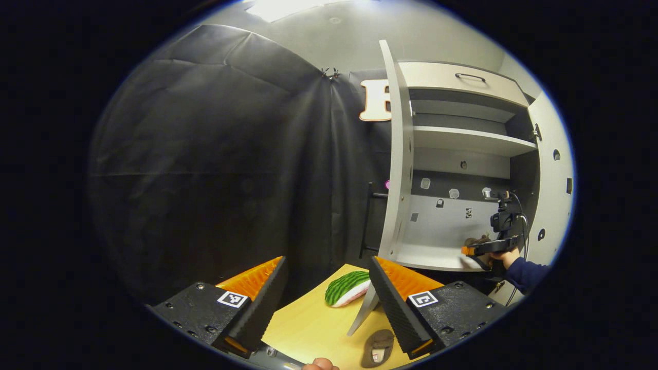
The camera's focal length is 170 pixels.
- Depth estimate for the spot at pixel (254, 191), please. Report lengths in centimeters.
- Maybe 48.8 cm.
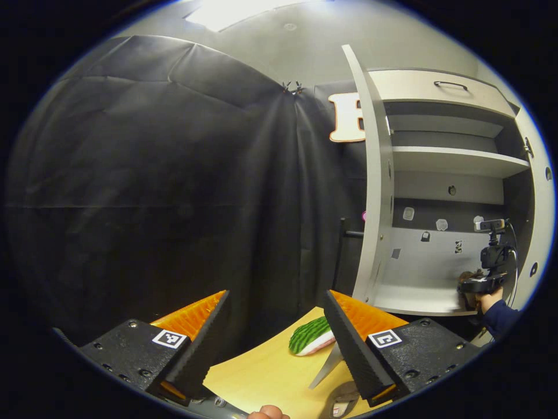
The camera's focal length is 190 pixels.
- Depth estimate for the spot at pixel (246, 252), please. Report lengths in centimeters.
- Maybe 60.0 cm.
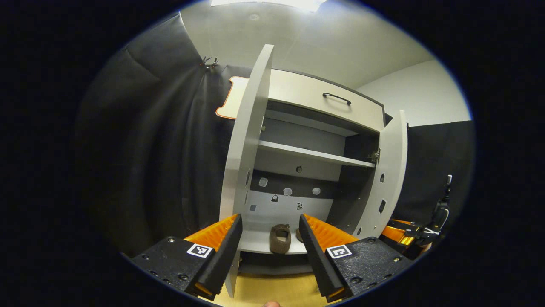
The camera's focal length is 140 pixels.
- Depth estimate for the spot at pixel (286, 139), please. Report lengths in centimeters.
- Maybe 65.6 cm.
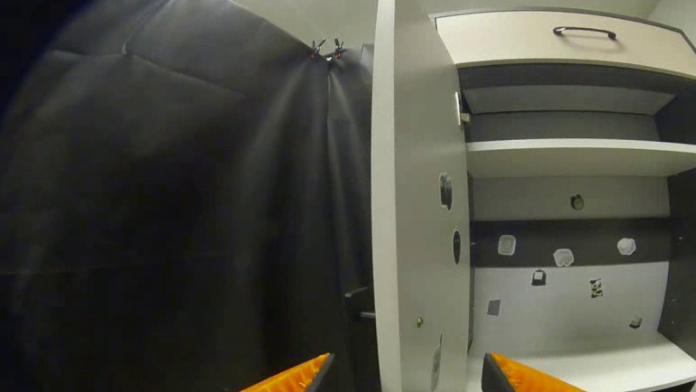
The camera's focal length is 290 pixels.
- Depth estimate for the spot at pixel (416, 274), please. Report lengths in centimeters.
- Maybe 18.3 cm.
